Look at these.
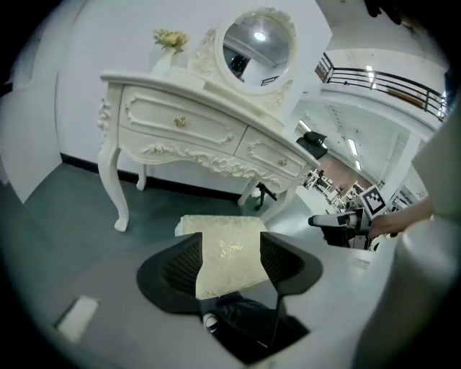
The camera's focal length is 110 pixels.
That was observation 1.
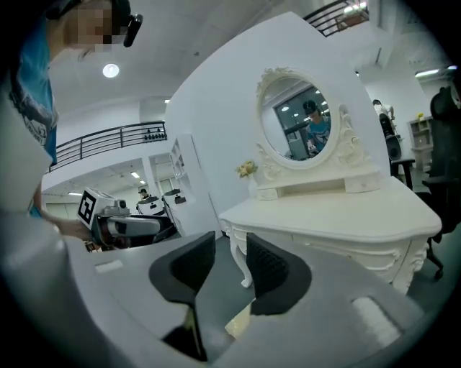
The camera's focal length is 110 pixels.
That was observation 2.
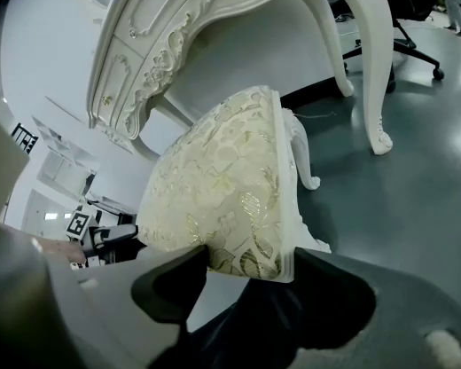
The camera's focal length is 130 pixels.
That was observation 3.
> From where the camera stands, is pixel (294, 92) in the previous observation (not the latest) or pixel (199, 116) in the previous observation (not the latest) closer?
pixel (294, 92) in the previous observation (not the latest)
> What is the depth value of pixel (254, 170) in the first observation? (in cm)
44.9
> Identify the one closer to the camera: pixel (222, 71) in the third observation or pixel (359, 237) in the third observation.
pixel (359, 237) in the third observation
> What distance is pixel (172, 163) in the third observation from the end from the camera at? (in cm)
77.6
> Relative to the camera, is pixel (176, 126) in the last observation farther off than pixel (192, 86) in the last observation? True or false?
true
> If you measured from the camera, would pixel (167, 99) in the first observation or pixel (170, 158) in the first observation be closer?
pixel (167, 99) in the first observation
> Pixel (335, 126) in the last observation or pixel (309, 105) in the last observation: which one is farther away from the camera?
pixel (309, 105) in the last observation
